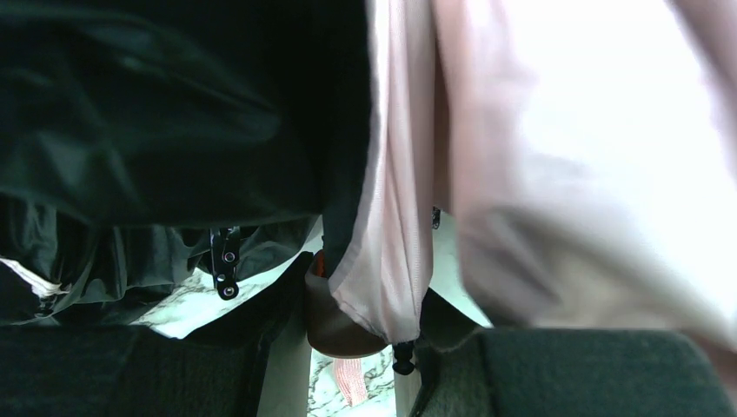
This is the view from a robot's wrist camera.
viewer distance to the point at (368, 172) (cm) = 7.7
closest to lens, the point at (395, 200) or the point at (302, 346) = point at (395, 200)
estimated depth of the point at (440, 327) (cm) = 7.8
deeper of the point at (263, 367) and the point at (302, 370) = point at (302, 370)
distance between the point at (302, 370) and the point at (395, 200) (cm) = 5.7
the point at (377, 394) observed depth (cm) = 20.4
